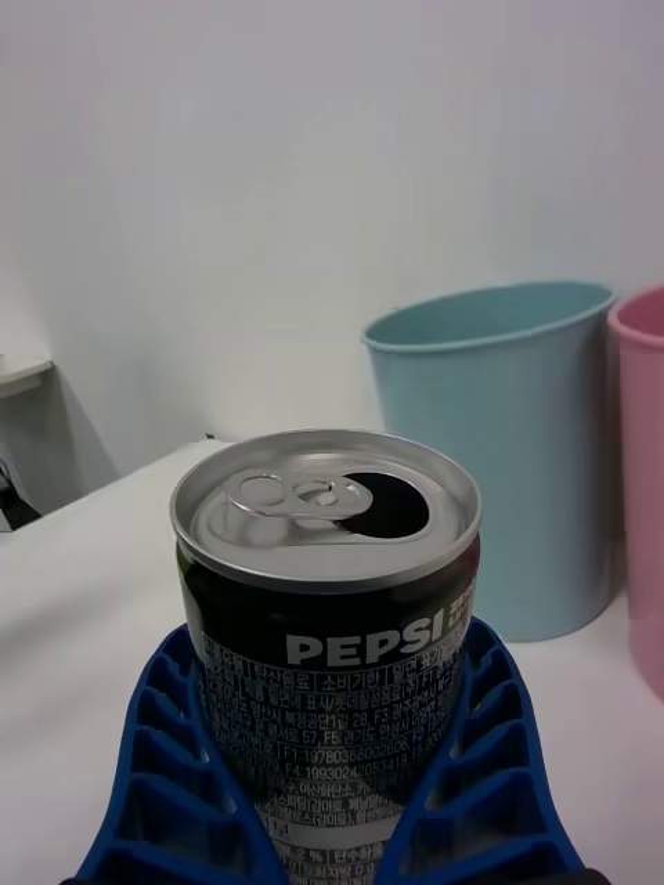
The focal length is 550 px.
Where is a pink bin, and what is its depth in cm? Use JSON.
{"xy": [641, 484], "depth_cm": 27.6}
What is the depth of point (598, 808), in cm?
27.2
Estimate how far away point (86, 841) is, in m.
0.316
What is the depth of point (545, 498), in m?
0.332
